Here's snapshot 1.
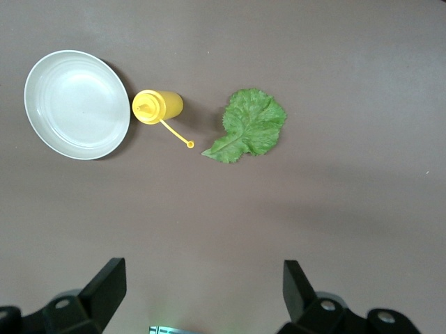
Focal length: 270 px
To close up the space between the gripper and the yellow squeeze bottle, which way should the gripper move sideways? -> Left.
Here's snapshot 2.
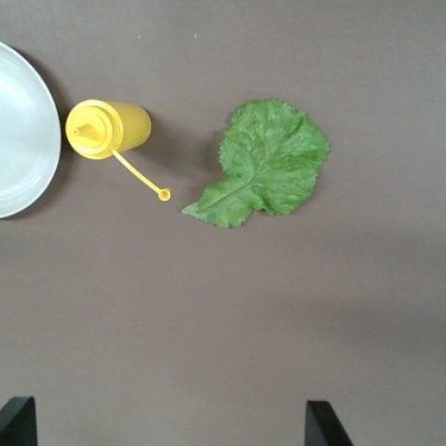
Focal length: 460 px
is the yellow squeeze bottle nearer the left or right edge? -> Left.
